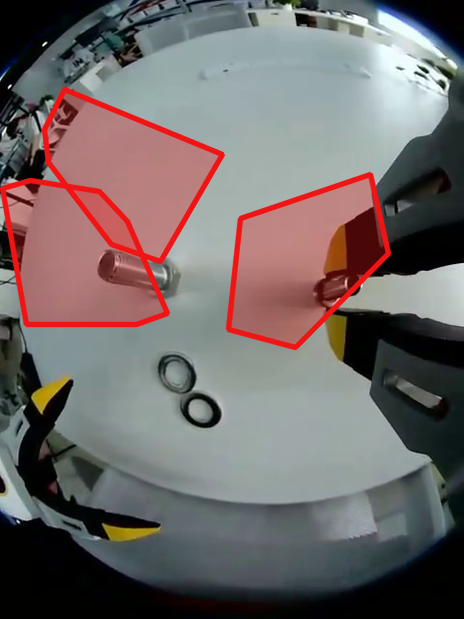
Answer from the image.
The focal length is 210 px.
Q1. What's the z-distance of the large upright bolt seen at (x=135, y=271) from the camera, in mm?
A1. 116 millimetres

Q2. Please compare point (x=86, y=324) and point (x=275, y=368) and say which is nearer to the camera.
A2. point (x=275, y=368)

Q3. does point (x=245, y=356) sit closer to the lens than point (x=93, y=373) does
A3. yes

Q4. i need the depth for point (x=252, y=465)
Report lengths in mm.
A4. 141 millimetres

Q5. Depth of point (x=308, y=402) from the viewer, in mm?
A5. 135 millimetres

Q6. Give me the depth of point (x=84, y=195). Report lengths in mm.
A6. 201 millimetres

